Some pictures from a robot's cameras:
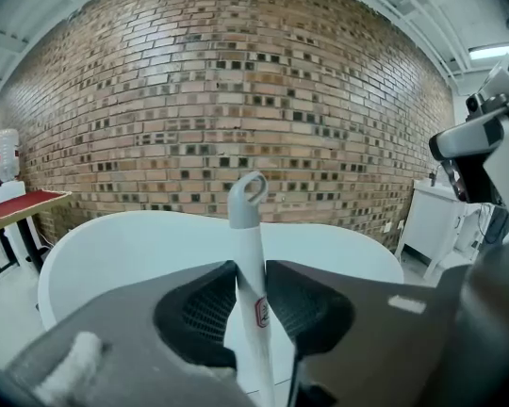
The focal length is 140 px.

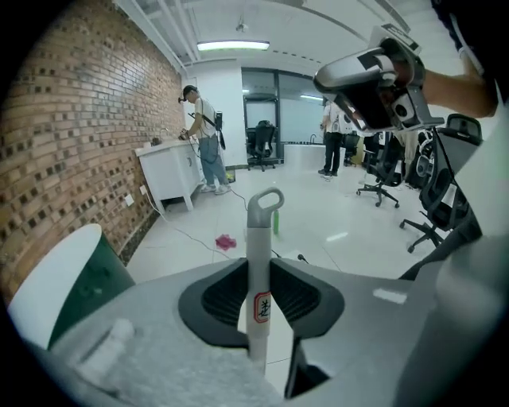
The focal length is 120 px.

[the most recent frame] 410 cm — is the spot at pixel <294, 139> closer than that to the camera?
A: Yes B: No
A
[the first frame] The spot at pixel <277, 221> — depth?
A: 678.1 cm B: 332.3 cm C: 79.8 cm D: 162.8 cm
C
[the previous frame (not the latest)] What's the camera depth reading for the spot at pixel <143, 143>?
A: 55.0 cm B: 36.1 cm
A
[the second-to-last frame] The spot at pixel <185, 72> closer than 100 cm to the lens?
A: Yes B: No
A
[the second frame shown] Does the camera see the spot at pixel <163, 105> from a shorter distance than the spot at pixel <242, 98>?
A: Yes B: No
A
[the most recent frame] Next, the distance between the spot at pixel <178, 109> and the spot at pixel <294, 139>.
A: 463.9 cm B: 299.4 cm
B
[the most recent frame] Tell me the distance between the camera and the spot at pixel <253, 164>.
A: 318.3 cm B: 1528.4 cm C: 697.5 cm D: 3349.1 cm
A
